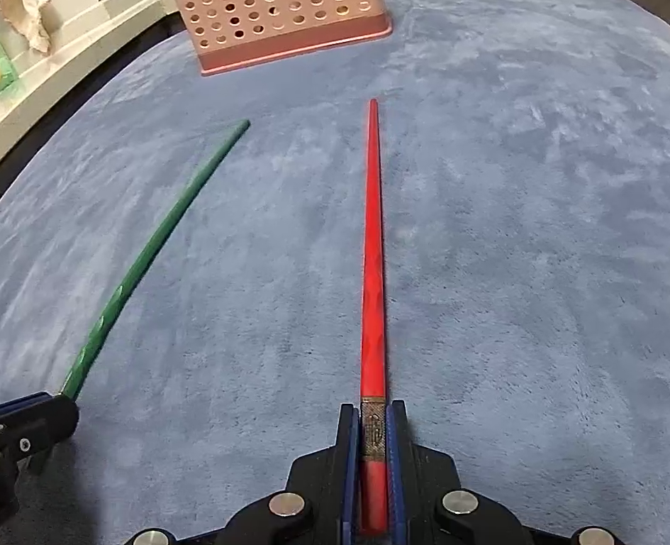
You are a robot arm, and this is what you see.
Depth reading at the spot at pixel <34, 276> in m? 0.241 meters
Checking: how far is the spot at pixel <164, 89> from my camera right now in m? 0.397 meters
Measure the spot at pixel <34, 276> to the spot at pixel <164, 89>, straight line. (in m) 0.244 meters
